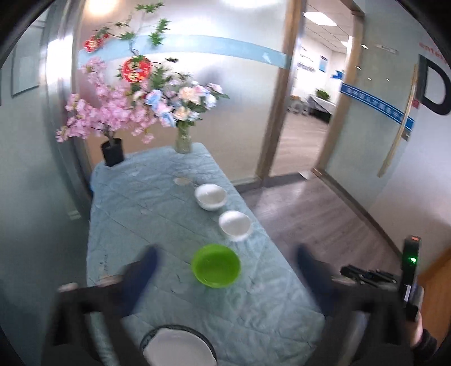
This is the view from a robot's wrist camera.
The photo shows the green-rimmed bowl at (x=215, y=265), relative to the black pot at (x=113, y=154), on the right.
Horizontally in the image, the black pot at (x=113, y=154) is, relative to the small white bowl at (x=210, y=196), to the left.
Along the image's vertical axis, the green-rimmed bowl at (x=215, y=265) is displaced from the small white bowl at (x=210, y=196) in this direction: down.
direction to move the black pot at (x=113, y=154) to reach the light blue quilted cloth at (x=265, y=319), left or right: right
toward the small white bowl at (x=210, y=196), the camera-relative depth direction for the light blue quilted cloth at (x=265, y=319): farther
